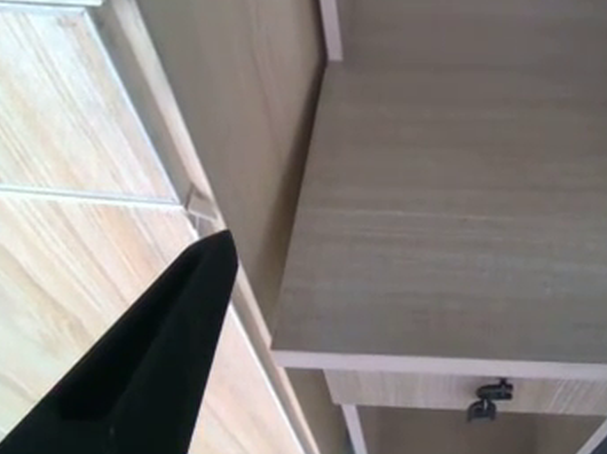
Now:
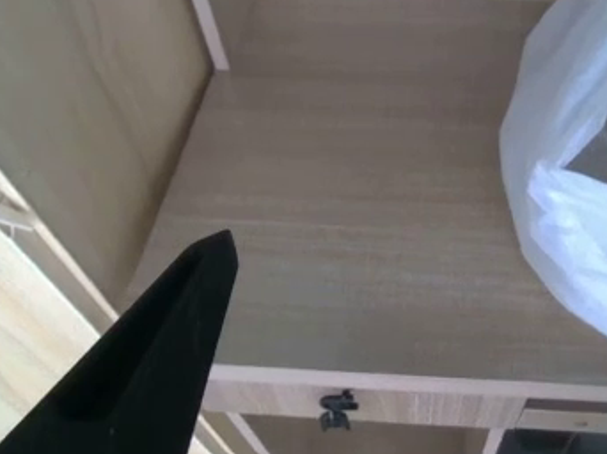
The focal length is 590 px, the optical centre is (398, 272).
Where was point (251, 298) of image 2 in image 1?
[408, 289]
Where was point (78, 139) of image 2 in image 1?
[243, 129]
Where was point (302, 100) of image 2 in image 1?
[422, 91]
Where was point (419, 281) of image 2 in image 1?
[573, 270]
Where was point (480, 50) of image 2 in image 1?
[589, 41]
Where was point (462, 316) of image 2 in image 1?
out of view
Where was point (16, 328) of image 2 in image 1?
hidden
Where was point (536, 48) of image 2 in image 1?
out of view
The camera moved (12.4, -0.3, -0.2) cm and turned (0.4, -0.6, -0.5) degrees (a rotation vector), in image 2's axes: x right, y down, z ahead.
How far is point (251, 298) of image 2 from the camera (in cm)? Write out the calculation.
Same point in image 1: (408, 289)
Lens distortion: small
With the camera's turn undone = (408, 289) rotated by (-0.4, 0.6, 0.5) degrees = (414, 293)
Disparity in x = 414 - 251 = 163 px
Pixels from centre = 414 - 398 = 16 px
Depth = (focal length * move right - pixels from centre * move ahead) / disparity = (590 * 12.4 - 16 * (-0.2)) / 163 = (7316 - (-3.2)) / 163 = 7319.2 / 163 = 44.9 cm
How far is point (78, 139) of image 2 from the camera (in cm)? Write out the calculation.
Same point in image 1: (243, 129)
Lens distortion: small
With the camera's turn undone = (243, 129) rotated by (-0.4, 0.6, 0.5) degrees = (251, 132)
Disparity in x = 251 - 78 = 173 px
Pixels from centre = 251 - 398 = -147 px
Depth = (focal length * move right - pixels from centre * move ahead) / disparity = (590 * 12.4 - (-147) * (-0.2)) / 173 = (7316 - 29.4) / 173 = 7286.6 / 173 = 42.1 cm
